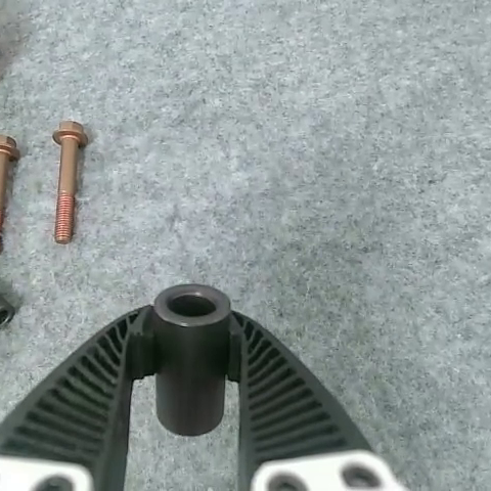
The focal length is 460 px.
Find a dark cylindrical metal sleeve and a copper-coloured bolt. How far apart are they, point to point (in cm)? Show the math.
Dark cylindrical metal sleeve: at (181, 404), depth ~ 12.8 cm
Copper-coloured bolt: at (70, 135), depth ~ 28.0 cm
Difference across the image ~ 13.6 cm
Depth difference = 28.0 - 12.8 = 15.2 cm
Straight-line distance = sqrt(difference across the image**2 + depth difference**2) = sqrt(13.6**2 + 15.2**2) = 20.4 cm
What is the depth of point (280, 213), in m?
0.260
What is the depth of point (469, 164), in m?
0.260
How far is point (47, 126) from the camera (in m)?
0.302
